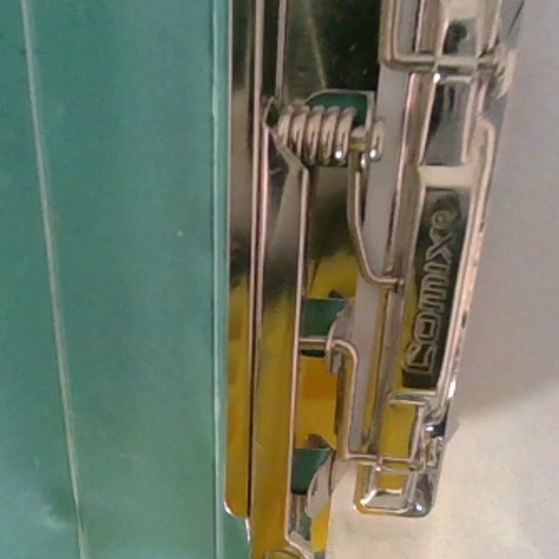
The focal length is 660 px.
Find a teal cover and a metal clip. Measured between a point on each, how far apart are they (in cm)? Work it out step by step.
Teal cover: at (34, 94), depth ≈ 7.2 cm
Metal clip: at (369, 101), depth ≈ 6.3 cm
Gap in the image plane ≈ 3.5 cm
Depth gap = 7.2 - 6.3 = 0.9 cm
Total distance = sqrt(gap in the image plane^2 + depth gap^2) = sqrt(3.5^2 + 0.9^2) = 3.6 cm
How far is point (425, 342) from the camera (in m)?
0.07
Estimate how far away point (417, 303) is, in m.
0.07
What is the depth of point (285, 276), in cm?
7.0
